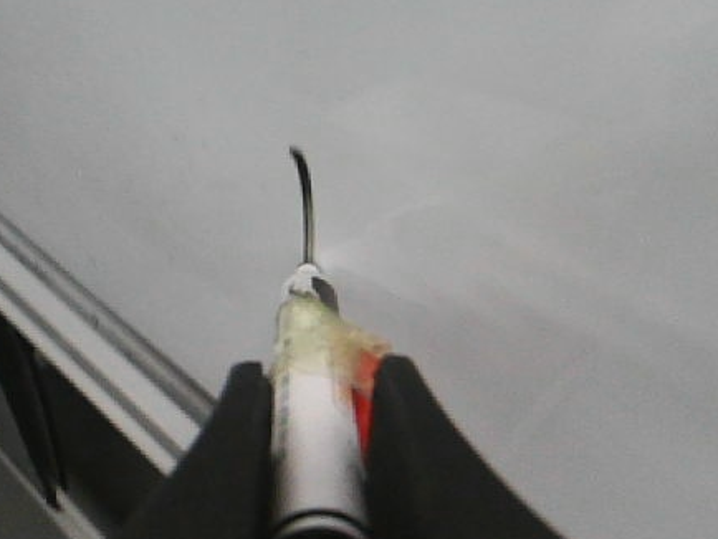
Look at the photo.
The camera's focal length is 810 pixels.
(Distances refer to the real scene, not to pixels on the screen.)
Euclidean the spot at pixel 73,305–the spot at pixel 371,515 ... 305 millimeters
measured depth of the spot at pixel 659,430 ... 167 millimeters
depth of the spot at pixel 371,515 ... 93 millimeters
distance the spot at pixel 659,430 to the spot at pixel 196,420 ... 213 millimeters
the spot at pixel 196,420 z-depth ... 336 millimeters
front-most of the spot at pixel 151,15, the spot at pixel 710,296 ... the spot at pixel 710,296
